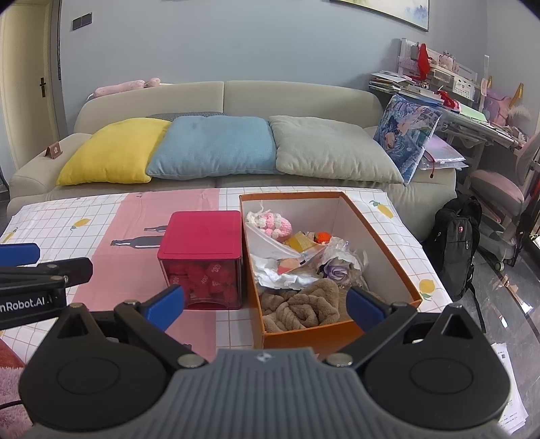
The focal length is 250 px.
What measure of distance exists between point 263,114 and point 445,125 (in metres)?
1.040

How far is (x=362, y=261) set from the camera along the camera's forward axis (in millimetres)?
428

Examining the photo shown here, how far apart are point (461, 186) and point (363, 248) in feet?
6.022

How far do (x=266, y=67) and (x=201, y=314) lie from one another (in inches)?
57.39

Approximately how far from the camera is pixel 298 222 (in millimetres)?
527

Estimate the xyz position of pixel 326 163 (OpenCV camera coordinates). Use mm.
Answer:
(183, -197, 745)

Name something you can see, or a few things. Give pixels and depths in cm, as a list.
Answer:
- purple flower (334, 272): 39.0 cm
- pink knitted toy (272, 223): 46.7 cm
- orange cardboard box (315, 336): 25.8 cm
- brown plush towel (300, 307): 31.7 cm
- black backpack (456, 243): 77.7 cm
- sofa (297, 98): 129.1 cm

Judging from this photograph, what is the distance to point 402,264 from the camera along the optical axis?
491mm

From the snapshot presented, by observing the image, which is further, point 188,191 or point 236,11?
point 236,11

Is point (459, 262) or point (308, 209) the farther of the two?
point (459, 262)

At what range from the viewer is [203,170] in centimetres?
74.5

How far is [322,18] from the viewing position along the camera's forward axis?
1137 millimetres

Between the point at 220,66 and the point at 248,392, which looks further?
the point at 220,66

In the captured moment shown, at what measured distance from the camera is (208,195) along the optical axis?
2.215ft

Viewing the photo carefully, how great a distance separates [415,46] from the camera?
3.815ft

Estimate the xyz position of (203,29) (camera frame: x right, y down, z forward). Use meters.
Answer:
(-0.381, -1.185, 1.130)

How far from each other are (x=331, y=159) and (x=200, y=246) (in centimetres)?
55.0

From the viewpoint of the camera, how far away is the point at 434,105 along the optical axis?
929 millimetres
